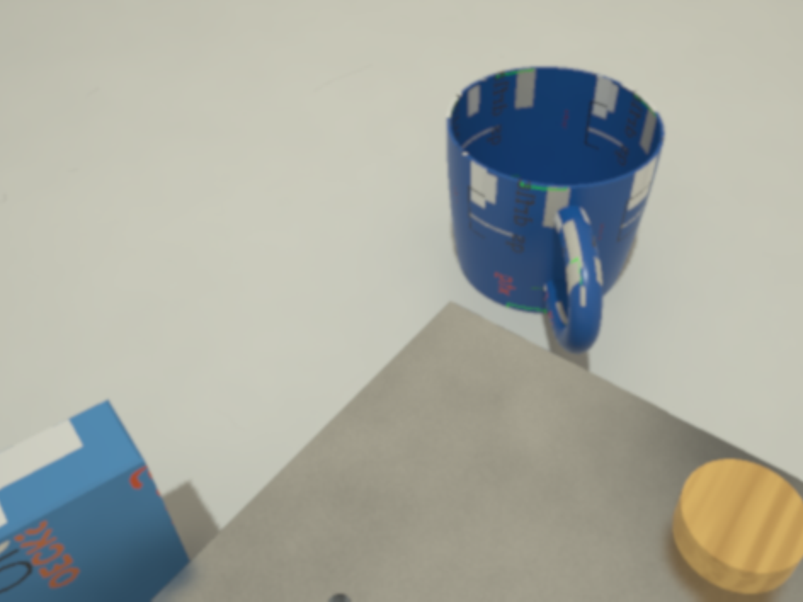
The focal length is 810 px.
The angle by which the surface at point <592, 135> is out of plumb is 4°.
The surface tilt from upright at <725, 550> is 89°.
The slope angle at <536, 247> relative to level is 86°.
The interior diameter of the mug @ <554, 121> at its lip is 70 mm.
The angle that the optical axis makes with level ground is 45°.
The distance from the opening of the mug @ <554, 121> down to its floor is 57 mm.
